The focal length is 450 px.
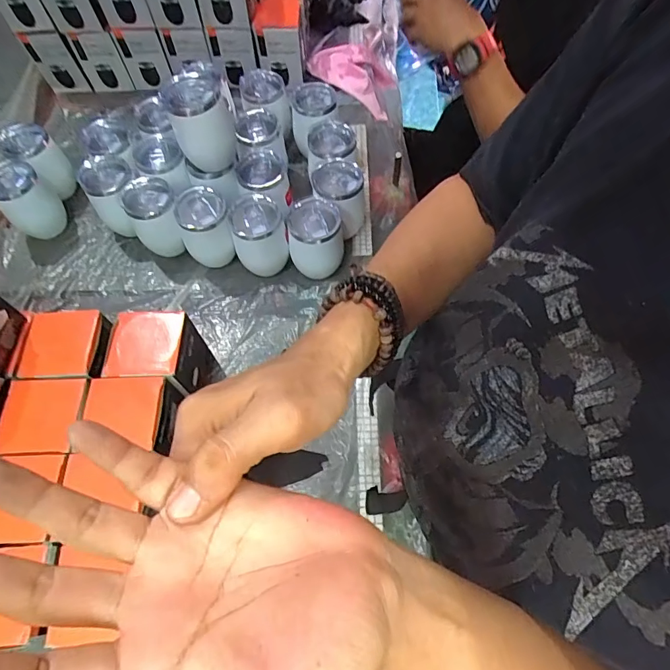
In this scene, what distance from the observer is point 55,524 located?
0.17 m

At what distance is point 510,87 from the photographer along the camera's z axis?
0.67 m

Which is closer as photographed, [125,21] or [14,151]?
[14,151]

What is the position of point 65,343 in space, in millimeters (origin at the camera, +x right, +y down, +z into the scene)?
(-341, 11, 571)

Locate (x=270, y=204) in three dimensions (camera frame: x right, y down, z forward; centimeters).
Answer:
(-9.8, -19.9, 69.1)

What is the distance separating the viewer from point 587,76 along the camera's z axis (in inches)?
9.55

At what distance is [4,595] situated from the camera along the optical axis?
159 mm

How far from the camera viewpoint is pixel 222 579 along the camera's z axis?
0.18 meters

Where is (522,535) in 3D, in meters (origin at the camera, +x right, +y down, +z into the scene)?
(0.105, 0.112, 0.252)

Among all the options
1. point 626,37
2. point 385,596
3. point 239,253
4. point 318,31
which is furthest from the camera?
point 318,31

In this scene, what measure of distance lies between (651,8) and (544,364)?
0.17 metres

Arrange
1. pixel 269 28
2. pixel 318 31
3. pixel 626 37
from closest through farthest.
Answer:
pixel 626 37
pixel 269 28
pixel 318 31

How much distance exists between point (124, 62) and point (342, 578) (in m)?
1.13

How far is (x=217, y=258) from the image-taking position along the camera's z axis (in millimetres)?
748

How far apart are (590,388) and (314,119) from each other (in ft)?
2.36

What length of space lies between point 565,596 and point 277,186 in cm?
64.4

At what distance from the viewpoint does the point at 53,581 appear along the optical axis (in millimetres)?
168

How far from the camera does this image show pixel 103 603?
0.553 feet

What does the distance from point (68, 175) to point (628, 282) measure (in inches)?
36.73

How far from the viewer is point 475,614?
0.713 ft

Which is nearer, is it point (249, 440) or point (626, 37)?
point (249, 440)

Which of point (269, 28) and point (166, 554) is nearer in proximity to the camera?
point (166, 554)

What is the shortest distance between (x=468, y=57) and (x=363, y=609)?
0.72 metres
